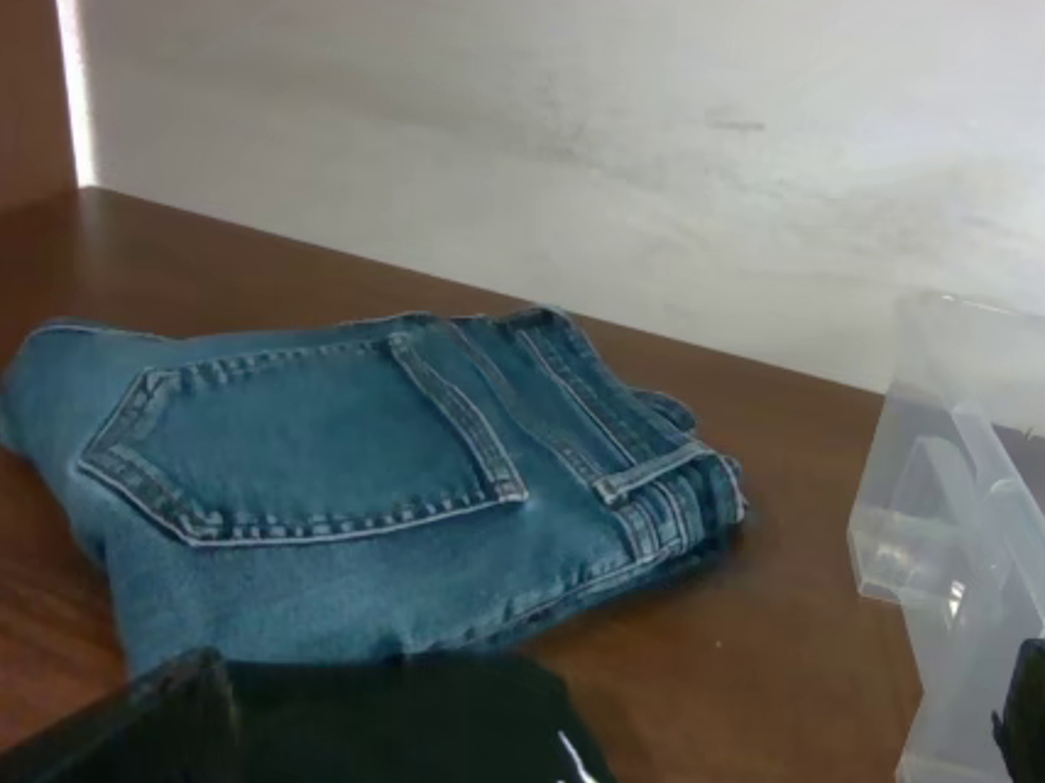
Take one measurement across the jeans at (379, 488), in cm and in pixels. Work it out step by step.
True size: about 27.8 cm
Edges: (56, 497), (734, 480)
Size in the image = sqrt((734 - 56)^2 + (497 - 480)^2) = 678 px
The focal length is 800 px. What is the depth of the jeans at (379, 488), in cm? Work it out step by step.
Depth = focal length * true size / size in the image = 800 * 27.8 / 678 = 32.8 cm
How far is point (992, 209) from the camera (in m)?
0.550
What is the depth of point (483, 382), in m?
0.402
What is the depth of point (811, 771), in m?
0.303
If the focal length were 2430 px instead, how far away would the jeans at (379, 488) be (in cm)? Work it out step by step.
Depth = focal length * true size / size in the image = 2430 * 27.8 / 678 = 99.6 cm
